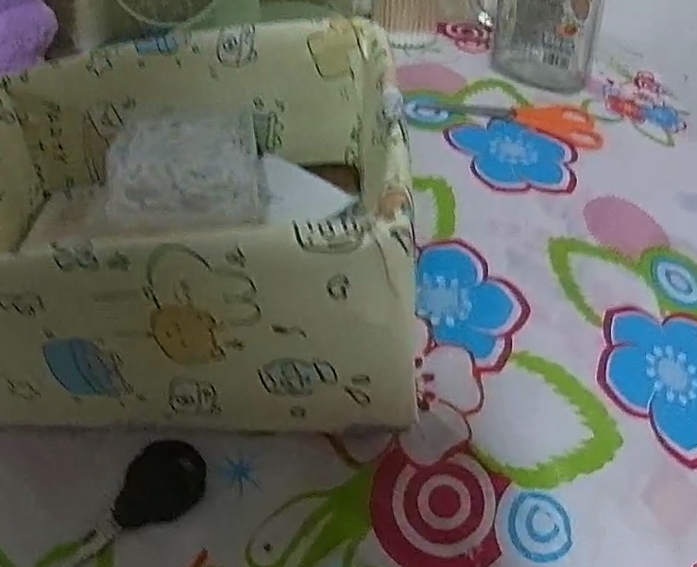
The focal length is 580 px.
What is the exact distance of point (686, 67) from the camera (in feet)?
1.704

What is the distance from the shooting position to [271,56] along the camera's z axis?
25.2 centimetres

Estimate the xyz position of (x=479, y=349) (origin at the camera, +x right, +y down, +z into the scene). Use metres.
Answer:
(0.055, 0.026, 0.242)

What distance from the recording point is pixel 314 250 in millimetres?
142

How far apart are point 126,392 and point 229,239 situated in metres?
0.079

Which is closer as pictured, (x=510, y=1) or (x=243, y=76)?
(x=243, y=76)

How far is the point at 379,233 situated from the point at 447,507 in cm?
10.7

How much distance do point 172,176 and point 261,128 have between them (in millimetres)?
73

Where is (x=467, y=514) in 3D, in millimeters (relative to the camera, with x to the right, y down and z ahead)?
(43, 79, 191)

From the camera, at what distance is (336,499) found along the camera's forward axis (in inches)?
7.65

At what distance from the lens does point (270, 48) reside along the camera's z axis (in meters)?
0.250

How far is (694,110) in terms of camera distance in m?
0.552

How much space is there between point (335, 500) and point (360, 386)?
4.7 centimetres

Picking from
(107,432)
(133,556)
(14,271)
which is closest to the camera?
(14,271)

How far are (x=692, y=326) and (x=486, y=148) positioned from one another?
6.35 inches

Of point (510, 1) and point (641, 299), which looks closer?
point (641, 299)

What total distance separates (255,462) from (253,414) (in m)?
0.025

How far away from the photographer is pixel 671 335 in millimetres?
250

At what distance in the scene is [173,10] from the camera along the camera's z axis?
0.511 meters

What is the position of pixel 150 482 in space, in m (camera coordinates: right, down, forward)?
(-0.072, 0.071, 0.193)

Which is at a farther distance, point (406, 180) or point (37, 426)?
point (37, 426)

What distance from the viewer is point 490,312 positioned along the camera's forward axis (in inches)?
10.09

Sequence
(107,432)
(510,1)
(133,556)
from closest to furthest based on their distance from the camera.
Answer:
(133,556)
(107,432)
(510,1)
